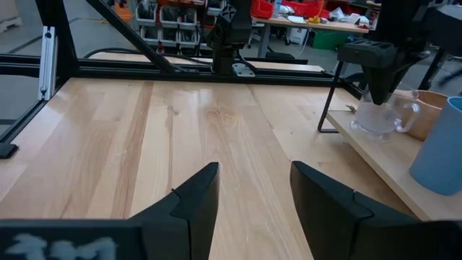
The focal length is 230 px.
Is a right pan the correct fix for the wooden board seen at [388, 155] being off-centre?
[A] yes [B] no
A
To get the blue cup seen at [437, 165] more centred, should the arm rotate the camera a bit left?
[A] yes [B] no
B
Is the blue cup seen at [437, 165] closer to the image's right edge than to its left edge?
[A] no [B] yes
B
